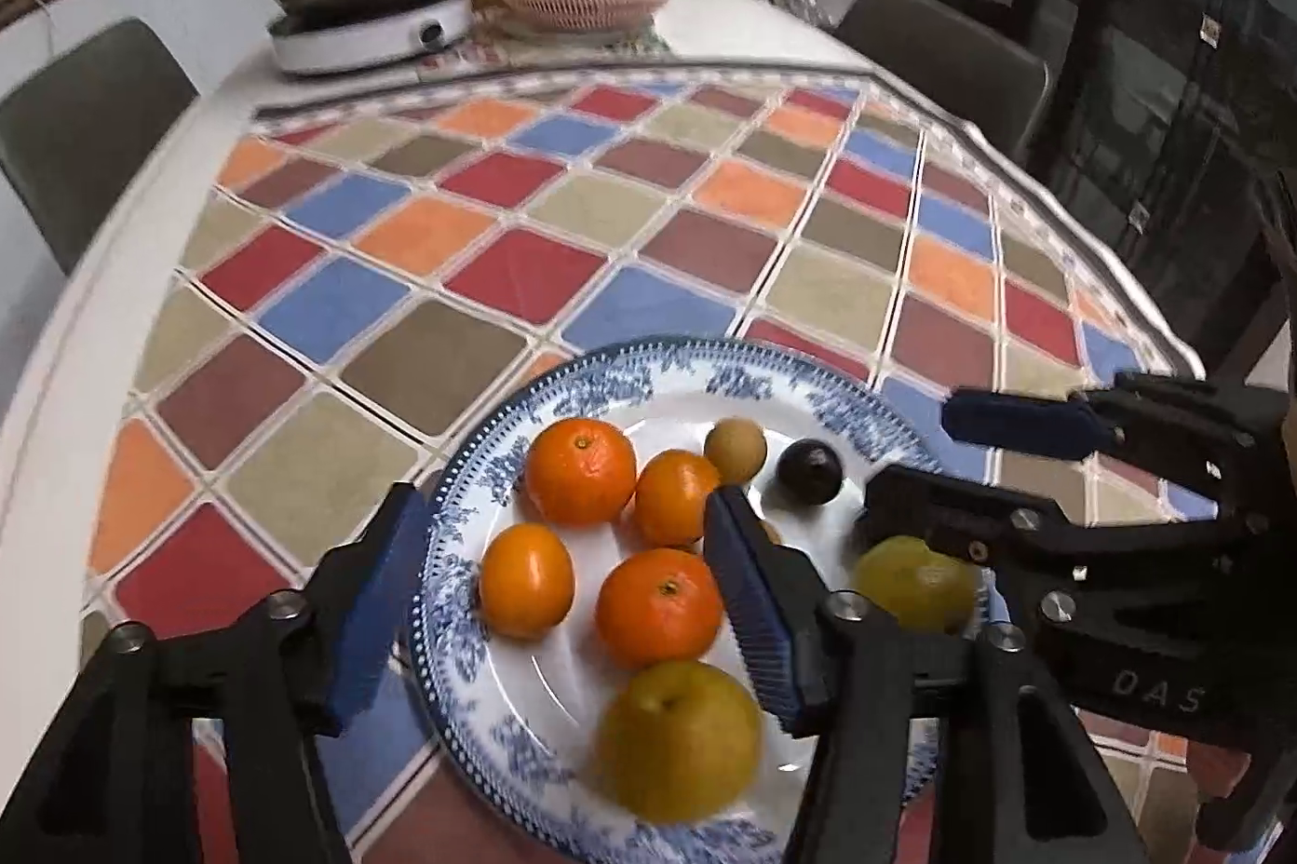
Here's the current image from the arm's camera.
Input: Edge to edge, how wide is the mandarin seen at <579, 463>? (in centimeters)
Output: 3.9 centimeters
Input: Where along the depth axis is the mandarin seen at <579, 463>, counting from the camera? (in centimeters)
Output: 19.0 centimeters
Input: So how far away from us is the blue-and-white plate seen at <517, 710> in this picture? (in centimeters)
Output: 15.3 centimeters
